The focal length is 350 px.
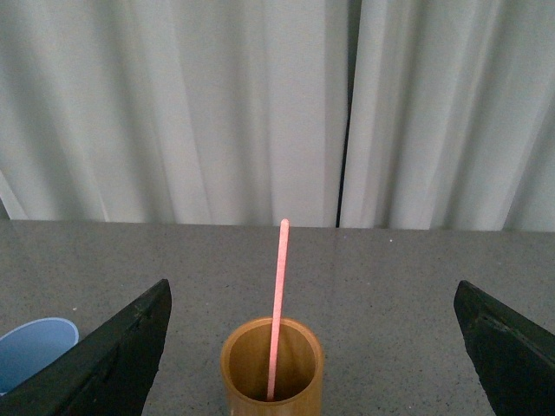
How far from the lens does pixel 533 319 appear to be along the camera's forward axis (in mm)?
454

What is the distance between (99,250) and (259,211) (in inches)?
11.81

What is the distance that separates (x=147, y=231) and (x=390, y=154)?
0.47 metres

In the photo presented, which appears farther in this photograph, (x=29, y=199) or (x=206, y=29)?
(x=29, y=199)

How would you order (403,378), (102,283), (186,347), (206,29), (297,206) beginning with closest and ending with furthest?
1. (403,378)
2. (186,347)
3. (206,29)
4. (102,283)
5. (297,206)

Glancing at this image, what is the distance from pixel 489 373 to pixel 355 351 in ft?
1.17

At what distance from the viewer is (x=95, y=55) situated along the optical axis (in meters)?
0.53

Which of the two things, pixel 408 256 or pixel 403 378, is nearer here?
pixel 403 378

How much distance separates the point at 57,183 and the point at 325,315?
58.7 cm

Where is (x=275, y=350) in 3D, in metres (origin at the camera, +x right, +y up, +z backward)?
(-0.002, -0.113, -0.281)

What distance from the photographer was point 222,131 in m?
0.58

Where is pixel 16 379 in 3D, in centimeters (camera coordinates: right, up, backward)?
(-24.2, -15.5, -31.8)

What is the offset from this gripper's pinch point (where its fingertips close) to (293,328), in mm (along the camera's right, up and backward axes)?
(5, -74, -184)

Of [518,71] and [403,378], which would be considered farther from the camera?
[518,71]

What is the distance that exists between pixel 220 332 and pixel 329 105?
14.59 inches

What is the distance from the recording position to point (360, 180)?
1.994 ft

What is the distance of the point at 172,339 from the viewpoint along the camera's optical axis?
0.44m

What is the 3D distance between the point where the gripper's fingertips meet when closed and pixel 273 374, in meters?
0.21

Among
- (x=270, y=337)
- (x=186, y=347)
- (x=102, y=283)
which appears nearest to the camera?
(x=270, y=337)

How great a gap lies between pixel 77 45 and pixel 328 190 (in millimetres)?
459

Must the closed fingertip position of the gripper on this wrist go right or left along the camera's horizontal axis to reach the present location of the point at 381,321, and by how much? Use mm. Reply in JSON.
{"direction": "right", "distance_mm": 128}

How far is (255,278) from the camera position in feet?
1.75

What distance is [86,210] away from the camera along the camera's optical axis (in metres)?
0.73

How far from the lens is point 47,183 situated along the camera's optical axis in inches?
26.49

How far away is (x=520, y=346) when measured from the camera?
0.07 m

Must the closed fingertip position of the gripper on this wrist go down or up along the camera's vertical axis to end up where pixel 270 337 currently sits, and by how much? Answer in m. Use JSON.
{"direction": "down", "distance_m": 0.085}

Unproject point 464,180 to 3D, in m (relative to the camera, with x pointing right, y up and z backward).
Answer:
(0.343, 0.058, -0.631)
